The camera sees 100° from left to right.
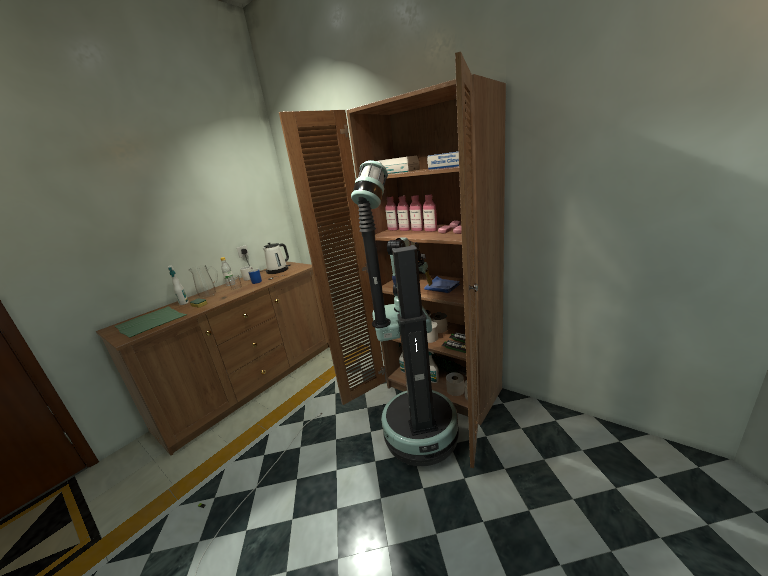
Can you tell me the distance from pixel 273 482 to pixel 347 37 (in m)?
2.602

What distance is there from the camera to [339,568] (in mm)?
1319

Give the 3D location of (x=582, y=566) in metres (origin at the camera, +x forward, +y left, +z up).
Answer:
(1.225, -0.759, -1.065)

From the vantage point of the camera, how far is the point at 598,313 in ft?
5.430

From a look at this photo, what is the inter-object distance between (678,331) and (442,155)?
53.82 inches

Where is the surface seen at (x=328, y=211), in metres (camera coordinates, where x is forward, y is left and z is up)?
(1.733, 0.300, 0.414)

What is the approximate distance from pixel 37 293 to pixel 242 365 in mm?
1144

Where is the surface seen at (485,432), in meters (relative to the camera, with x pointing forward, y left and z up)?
(1.860, -0.589, -0.839)

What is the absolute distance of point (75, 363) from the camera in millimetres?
1877

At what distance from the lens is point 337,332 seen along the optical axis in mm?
1945

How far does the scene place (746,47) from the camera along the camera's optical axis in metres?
1.081

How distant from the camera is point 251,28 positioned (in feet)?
7.797

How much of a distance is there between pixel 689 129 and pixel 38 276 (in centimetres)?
310.6

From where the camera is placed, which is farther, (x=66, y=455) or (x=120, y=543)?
(x=66, y=455)

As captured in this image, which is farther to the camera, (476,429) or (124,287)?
(124,287)

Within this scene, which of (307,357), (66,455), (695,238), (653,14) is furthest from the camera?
(307,357)

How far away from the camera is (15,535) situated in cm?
163.1

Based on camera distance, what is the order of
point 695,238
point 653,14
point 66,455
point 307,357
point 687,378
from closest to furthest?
point 653,14, point 695,238, point 687,378, point 66,455, point 307,357

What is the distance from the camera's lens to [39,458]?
181.2 centimetres

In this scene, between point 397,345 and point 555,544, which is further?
point 397,345

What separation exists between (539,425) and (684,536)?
68.1 centimetres

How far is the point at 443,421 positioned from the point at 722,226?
147.1cm

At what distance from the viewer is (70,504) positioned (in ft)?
5.773
